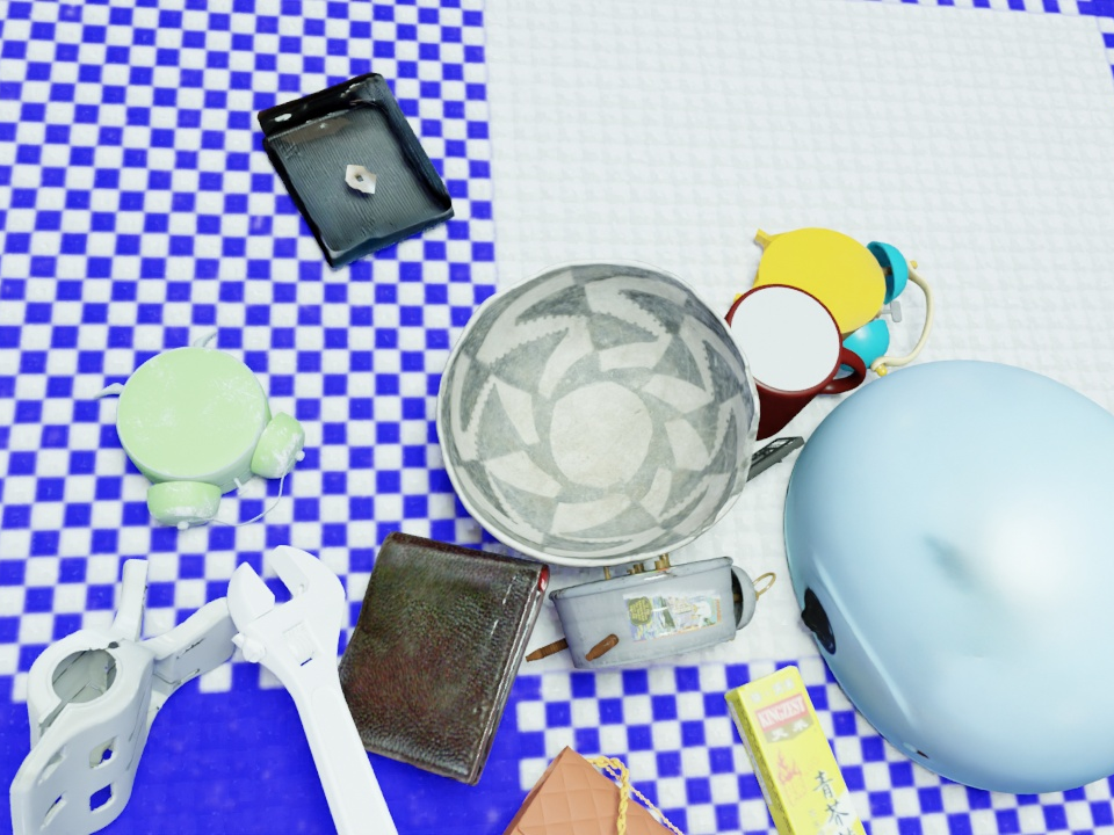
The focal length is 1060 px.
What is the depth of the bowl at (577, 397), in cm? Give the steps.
Edge pixels: (436, 413), (758, 413)
Physical span ≈ 18.6 cm
Span in the image = 758 − 436 = 322 px
Distance = focal length × physical span / span in the image = 1060 × 18.6 / 322 = 61.2 cm
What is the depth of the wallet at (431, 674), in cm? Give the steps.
Edge pixels: (471, 548), (397, 760)
Physical span ≈ 12.2 cm
Span in the image = √((471 − 397)² + (760 − 548)²) = 225 px
Distance = focal length × physical span / span in the image = 1060 × 12.2 / 225 = 57.5 cm
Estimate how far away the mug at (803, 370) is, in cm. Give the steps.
Edge pixels: (744, 292), (808, 403)
Physical span ≈ 8.0 cm
Span in the image = √((808 − 744)² + (403 − 292)²) = 128 px
Distance = focal length × physical span / span in the image = 1060 × 8.0 / 128 = 66.2 cm
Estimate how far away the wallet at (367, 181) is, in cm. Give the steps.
Edge pixels: (311, 94), (396, 243)
Physical span ≈ 11.1 cm
Span in the image = √((396 − 311)² + (243 − 94)²) = 172 px
Distance = focal length × physical span / span in the image = 1060 × 11.1 / 172 = 68.4 cm
